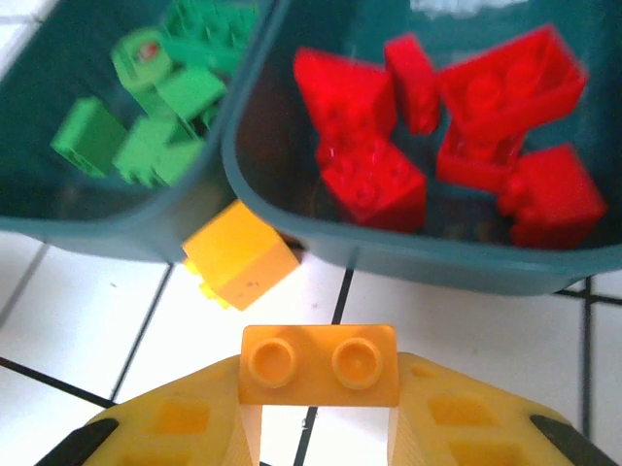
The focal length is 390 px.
Planning a pinch grasp: is the orange brick narrower than the 3 centimetres finger gap? Yes or no? Yes
What would a ruler say the orange brick is, lengthwise? Round it. Spell it out. Three centimetres
From this vantage point, how far off is the red legos? Round it. Spell it out. Sixteen centimetres
